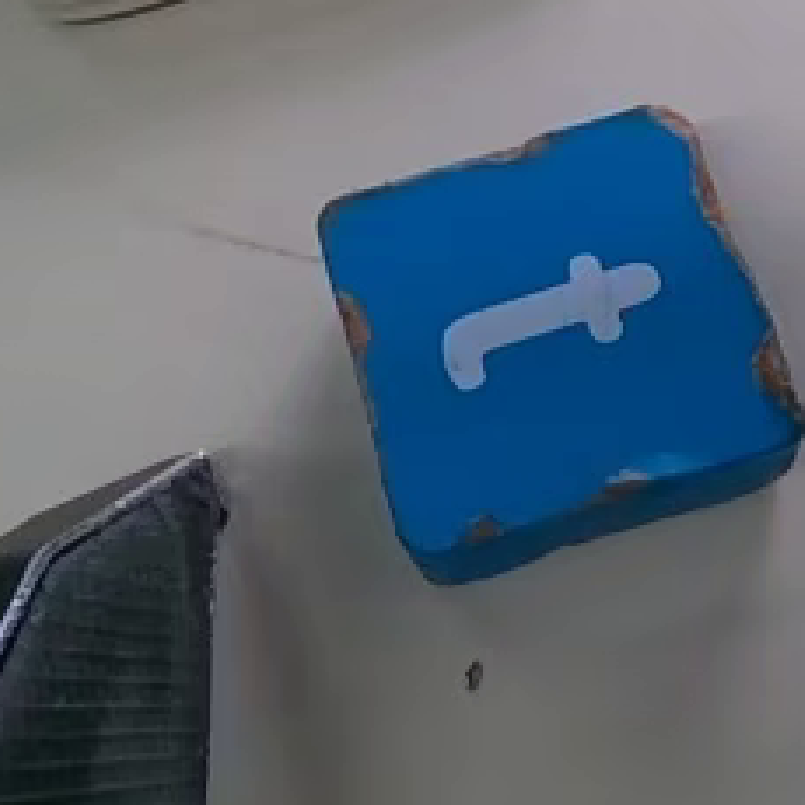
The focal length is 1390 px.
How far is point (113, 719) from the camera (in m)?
0.080
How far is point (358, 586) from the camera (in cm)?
11.1
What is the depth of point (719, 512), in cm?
11.2
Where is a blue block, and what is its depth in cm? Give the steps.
Pixel: (558, 330)
Edge pixels: (367, 402), (750, 278)
Size in the image = sqrt((750 - 367)^2 + (402 - 278)^2) = 403 px
Real size: about 3.1 cm
Depth = focal length * real size / size in the image = 1390 * 3.1 / 403 = 10.7 cm
